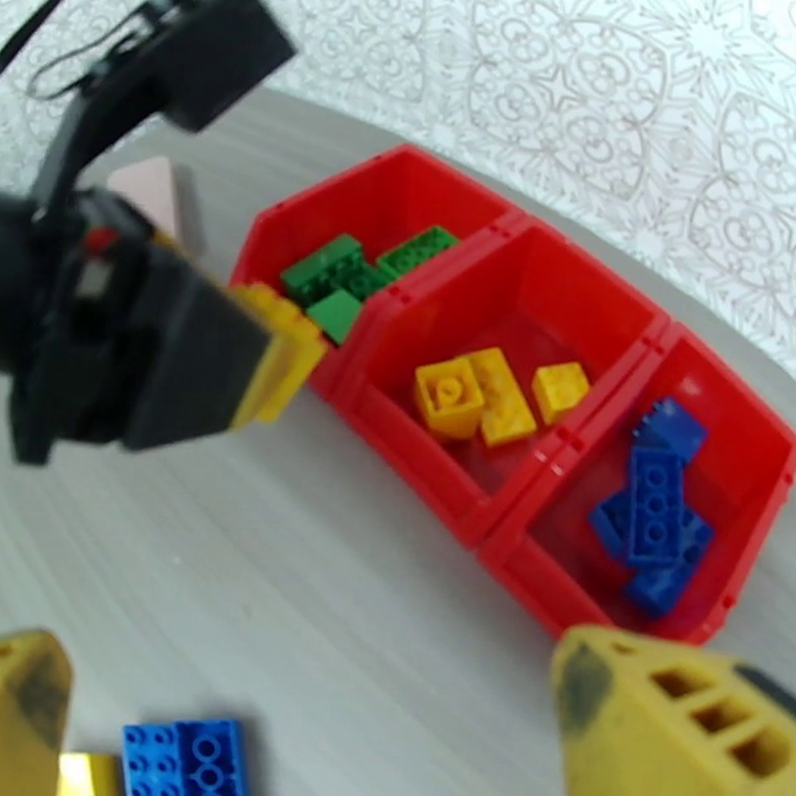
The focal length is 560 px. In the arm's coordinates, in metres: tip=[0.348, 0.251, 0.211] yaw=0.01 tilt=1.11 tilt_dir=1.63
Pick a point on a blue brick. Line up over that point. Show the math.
Blue brick: at (187, 758)
Where the gripper would land: (363, 718)
Gap right in the picture: about -0.088 m
Gap up in the picture: about -0.025 m
Picture right, in the arm's axes = (cos(yaw), sin(yaw)) = (cos(0.01), sin(0.01)) = (1.000, 0.010)
Picture up, in the arm's axes = (-sin(yaw), cos(yaw)) = (-0.010, 1.000)
Move = gap right * picture right + gap up * picture up = -0.088 * (1.000, 0.010) + (-0.025) * (-0.010, 1.000) = (-0.088, -0.026) m
Target = tip + move = (0.348, 0.251) + (-0.088, -0.026) = (0.260, 0.225) m
Distance to move = sqrt((-0.088)^2 + (-0.026)^2) = 0.092 m
Already lined up (within 0.02 m)? 0.092 >= 0.02, so no
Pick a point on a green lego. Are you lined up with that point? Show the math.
Green lego: at (334, 312)
Where the gripper would land: (363, 718)
Gap right in the picture: about -0.006 m
Gap up in the picture: about 0.243 m
Picture right, in the arm's axes = (cos(yaw), sin(yaw)) = (cos(0.01), sin(0.01)) = (1.000, 0.010)
Picture up, in the arm's axes = (-sin(yaw), cos(yaw)) = (-0.010, 1.000)
Move = gap right * picture right + gap up * picture up = -0.006 * (1.000, 0.010) + 0.243 * (-0.010, 1.000) = (-0.008, 0.243) m
Target = tip + move = (0.348, 0.251) + (-0.008, 0.243) = (0.340, 0.494) m
Distance to move = sqrt((-0.008)^2 + 0.243^2) = 0.243 m
Lined up (within 0.02 m)? 0.243 >= 0.02, so no
